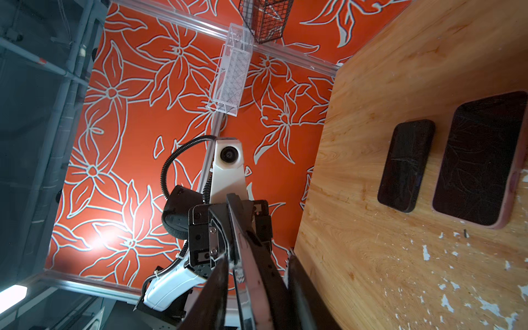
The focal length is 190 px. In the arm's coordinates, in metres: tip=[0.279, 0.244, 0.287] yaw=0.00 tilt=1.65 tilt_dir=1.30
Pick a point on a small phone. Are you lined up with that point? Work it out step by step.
Small phone: pixel (406, 165)
Spot straight below the gripper: (256, 265)
Gap right in the image ≈ 0.073 m
Gap up in the image ≈ 0.229 m
Image right, in the arm's axes = (cos(yaw), sin(yaw)) = (cos(0.00), sin(0.00)) = (1.000, 0.000)
Image up, in the arm's axes = (-sin(yaw), cos(yaw)) = (0.000, 1.000)
Move = gap right * image right + gap up * image up = 0.073 * (1.000, 0.000) + 0.229 * (0.000, 1.000) = (0.073, 0.229) m
Target = tip + move = (0.279, 0.244) + (0.073, 0.229) = (0.352, 0.473) m
Length of the move = sqrt(0.073^2 + 0.229^2) = 0.240 m
Lined up (within 0.02 m)? 0.240 >= 0.02, so no
